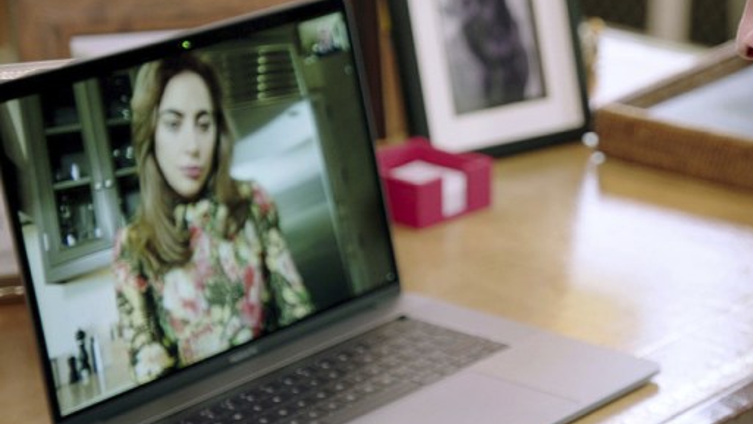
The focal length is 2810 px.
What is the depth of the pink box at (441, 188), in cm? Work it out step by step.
Edge pixels: (382, 181), (492, 181)
True span ≈ 10.0 cm
Span in the image = 492 - 382 = 110 px
Depth = focal length · true span / span in the image = 2810 · 10.0 / 110 = 255.5 cm
